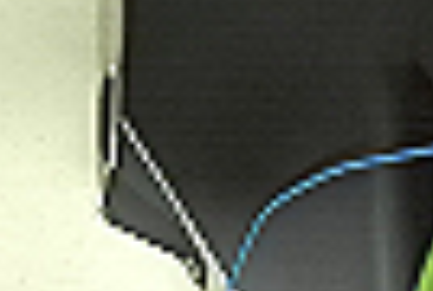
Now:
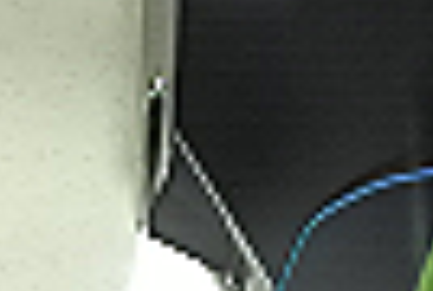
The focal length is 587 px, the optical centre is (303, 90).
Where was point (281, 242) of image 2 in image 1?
[235, 228]
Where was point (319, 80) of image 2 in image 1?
[277, 61]
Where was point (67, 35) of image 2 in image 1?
[29, 11]
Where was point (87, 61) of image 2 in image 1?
[50, 38]
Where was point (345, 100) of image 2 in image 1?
[304, 81]
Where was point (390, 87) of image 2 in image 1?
[353, 66]
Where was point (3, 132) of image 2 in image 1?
out of view
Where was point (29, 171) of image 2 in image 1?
out of view
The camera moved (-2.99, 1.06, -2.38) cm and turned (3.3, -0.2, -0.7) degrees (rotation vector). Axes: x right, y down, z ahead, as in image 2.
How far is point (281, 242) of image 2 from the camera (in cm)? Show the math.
Match in image 1: (235, 228)
Lens distortion: small
Corrected for the turn = (235, 228) rotated by (-3.3, 0.2, 0.7) degrees = (234, 263)
Disparity in x = 234 − 281 = -47 px
Pixels from centre = 234 − 303 = -69 px
Depth = (focal length × move right − pixels from centre × move ahead) ÷ disparity = (587 × (-2.99) − (-69) × (-2.38)) ÷ (-47) = (-1755.13 − 164.22) ÷ (-47) = -1919.35 ÷ (-47) = 40.8 cm
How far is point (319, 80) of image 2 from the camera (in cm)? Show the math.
Match in image 1: (277, 61)
Lens distortion: small
Corrected for the turn = (277, 61) rotated by (-3.3, 0.2, 0.7) degrees = (279, 95)
Disparity in x = 279 − 319 = -40 px
Pixels from centre = 279 − 303 = -24 px
Depth = (focal length × move right − pixels from centre × move ahead) ÷ disparity = (587 × (-2.99) − (-24) × (-2.38)) ÷ (-40) = (-1755.13 − 57.12) ÷ (-40) = -1812.25 ÷ (-40) = 45.3 cm
